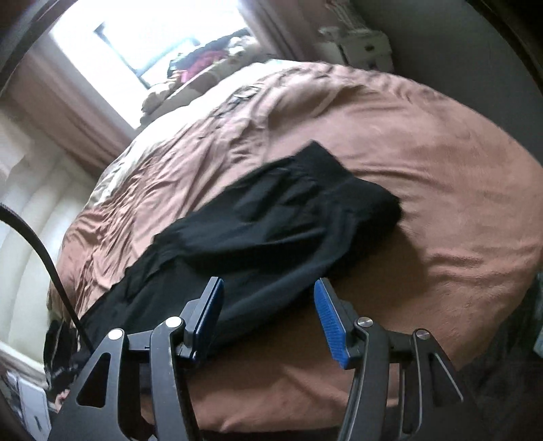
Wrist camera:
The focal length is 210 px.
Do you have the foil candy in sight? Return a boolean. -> False
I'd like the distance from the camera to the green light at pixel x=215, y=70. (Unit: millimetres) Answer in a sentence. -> No green light in view, so I can't say.
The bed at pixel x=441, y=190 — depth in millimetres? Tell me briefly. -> Close to 182 mm.
